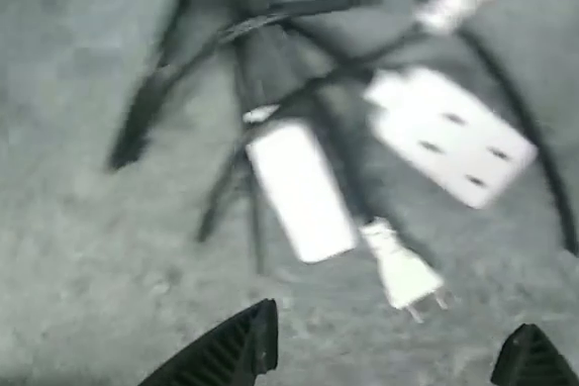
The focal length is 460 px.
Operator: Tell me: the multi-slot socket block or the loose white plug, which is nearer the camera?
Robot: multi-slot socket block
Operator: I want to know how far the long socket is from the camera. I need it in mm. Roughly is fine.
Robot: 190
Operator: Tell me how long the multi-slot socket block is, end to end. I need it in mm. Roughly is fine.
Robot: 73
